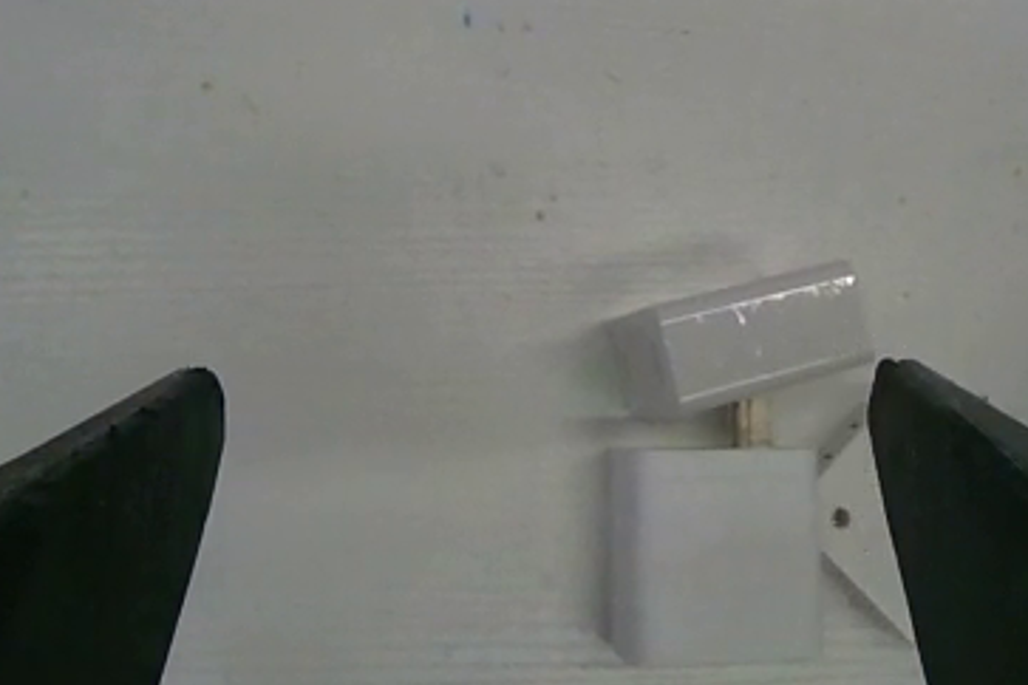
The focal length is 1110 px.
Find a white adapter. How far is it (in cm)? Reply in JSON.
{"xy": [715, 349], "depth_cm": 27.5}
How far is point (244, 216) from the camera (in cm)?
30.7
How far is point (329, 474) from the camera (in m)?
0.299
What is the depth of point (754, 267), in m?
0.339
